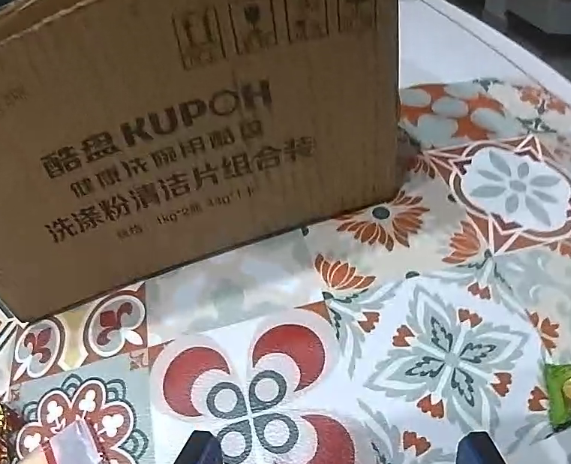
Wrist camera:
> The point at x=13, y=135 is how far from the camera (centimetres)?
Somewhere near 17 centimeters.
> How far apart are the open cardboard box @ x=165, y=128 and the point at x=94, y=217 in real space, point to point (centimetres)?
Best guess: 6 centimeters.
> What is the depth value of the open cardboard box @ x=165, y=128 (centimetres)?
The open cardboard box @ x=165, y=128 sits about 19 centimeters away.
